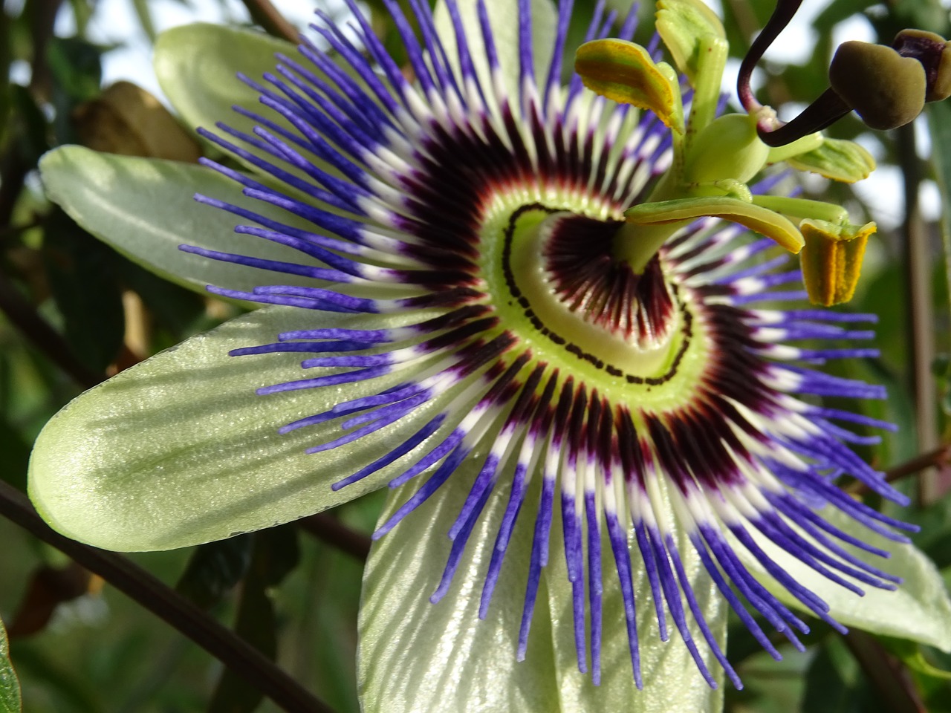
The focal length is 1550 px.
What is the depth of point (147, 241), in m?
0.112
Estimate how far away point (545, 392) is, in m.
0.121
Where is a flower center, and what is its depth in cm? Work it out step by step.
Location: (591, 295)
Opposite edges: (499, 226), (676, 363)
Size in the image = sqrt((676 - 499)^2 + (363 - 226)^2) = 224 px
Real size: about 1.8 cm
Depth = focal length * real size / size in the image = 1550 * 1.8 / 224 = 12.5 cm
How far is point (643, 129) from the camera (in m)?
0.140
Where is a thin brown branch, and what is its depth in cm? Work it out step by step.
Location: (917, 309)
Opposite edges: (909, 124), (929, 500)
Size in the image = sqrt((929 - 909)^2 + (500 - 124)^2) = 377 px
Real size: about 3.7 cm
Depth = focal length * real size / size in the image = 1550 * 3.7 / 377 = 15.2 cm
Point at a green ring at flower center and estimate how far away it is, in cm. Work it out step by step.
Location: (576, 327)
Opposite edges: (481, 230), (690, 390)
Size in the image = sqrt((690 - 481)^2 + (390 - 230)^2) = 263 px
Real size: about 2.2 cm
Depth = focal length * real size / size in the image = 1550 * 2.2 / 263 = 13.0 cm
